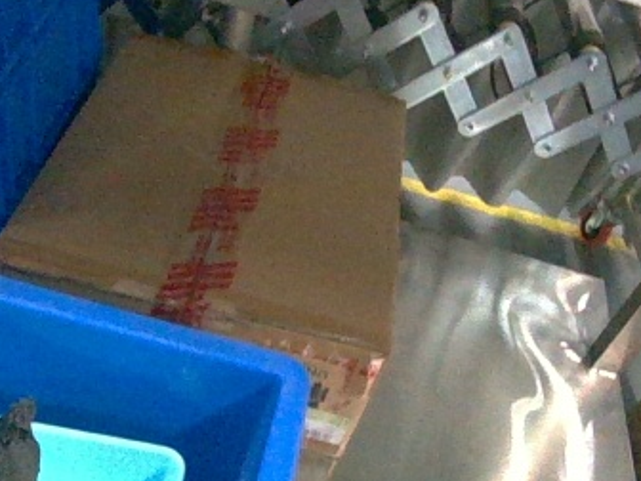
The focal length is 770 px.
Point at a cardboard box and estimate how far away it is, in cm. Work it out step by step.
Pixel: (220, 191)
Opposite edges: (78, 119), (391, 294)
Size in the image = √((391 - 78)² + (294 - 119)²) = 359 px
Real size ≈ 38.8 cm
Distance = focal length · real size / size in the image = 770 · 38.8 / 359 = 83.2 cm
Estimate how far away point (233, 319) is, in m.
0.692
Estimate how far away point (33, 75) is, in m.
0.709
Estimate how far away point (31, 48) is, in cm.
68.7
